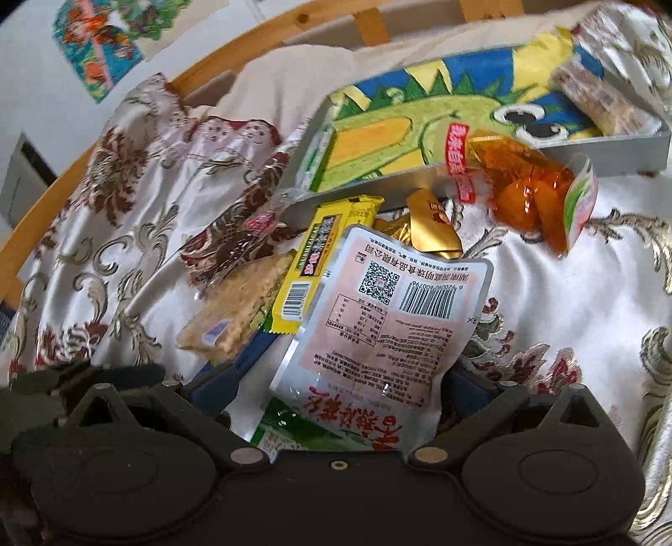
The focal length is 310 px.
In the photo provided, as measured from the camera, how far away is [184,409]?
71mm

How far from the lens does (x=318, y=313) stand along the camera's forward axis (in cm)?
17.7

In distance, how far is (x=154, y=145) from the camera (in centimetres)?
43.0

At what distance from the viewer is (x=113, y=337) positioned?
22.5 cm

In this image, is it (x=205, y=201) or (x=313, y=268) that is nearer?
(x=313, y=268)

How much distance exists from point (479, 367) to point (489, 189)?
0.395ft

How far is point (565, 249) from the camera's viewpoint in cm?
13.4

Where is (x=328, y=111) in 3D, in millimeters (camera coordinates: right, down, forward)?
(-16, -248, 388)

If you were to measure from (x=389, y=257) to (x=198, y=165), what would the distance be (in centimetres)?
34.2

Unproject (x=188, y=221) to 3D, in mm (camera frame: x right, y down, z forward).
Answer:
(-167, -75, 315)

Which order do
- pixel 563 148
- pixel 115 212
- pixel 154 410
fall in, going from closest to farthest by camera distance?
pixel 154 410, pixel 563 148, pixel 115 212

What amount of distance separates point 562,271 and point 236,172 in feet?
1.232

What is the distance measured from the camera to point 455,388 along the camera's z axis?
0.113m

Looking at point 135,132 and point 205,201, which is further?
point 135,132

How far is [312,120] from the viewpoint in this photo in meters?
0.362

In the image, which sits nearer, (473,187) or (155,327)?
(473,187)

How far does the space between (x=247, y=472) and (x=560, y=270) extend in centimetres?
16.5

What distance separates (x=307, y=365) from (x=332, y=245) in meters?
0.081

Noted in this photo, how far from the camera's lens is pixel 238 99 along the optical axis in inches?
17.01

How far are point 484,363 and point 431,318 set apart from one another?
37 millimetres

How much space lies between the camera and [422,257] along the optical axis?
0.613ft

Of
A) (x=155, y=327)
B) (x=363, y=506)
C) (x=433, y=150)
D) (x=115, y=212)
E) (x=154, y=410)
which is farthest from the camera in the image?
(x=115, y=212)

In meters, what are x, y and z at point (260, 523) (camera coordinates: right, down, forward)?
(-0.013, 0.037, 0.039)
